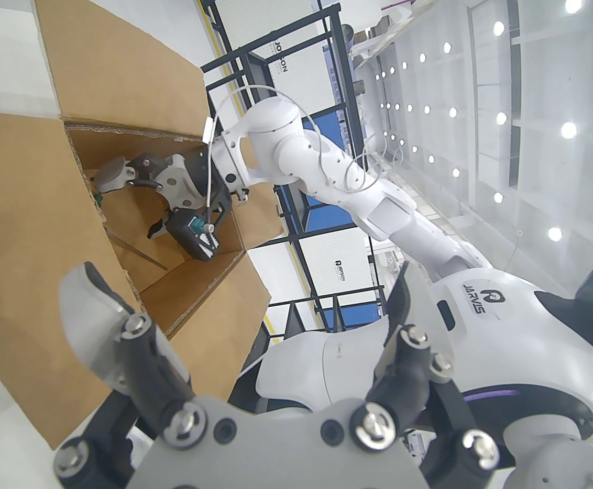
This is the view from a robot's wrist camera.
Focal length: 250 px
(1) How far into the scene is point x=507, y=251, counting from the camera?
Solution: approx. 4.237 meters
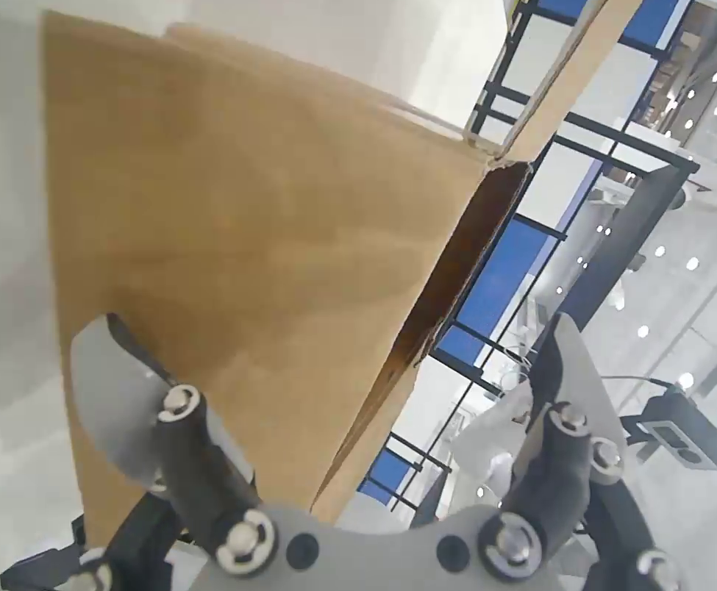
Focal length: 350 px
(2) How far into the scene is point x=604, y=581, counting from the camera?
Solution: approx. 0.061 meters
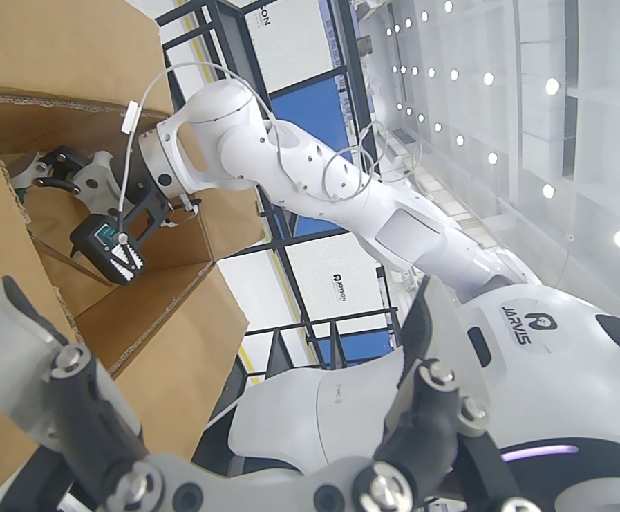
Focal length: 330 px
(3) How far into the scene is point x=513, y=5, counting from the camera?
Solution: approx. 4.275 meters
